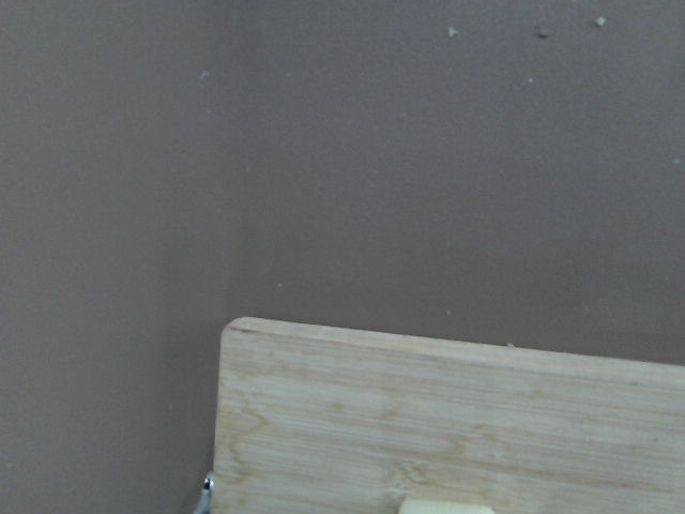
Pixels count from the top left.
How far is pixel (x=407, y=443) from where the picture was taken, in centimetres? ~17.9 cm
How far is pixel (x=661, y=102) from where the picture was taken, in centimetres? ~17.4 cm
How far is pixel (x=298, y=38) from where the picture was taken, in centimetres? ~19.0 cm
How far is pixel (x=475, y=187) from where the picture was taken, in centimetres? ~18.6 cm
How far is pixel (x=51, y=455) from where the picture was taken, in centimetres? ~22.1 cm
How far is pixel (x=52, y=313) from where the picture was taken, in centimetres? ~21.5 cm
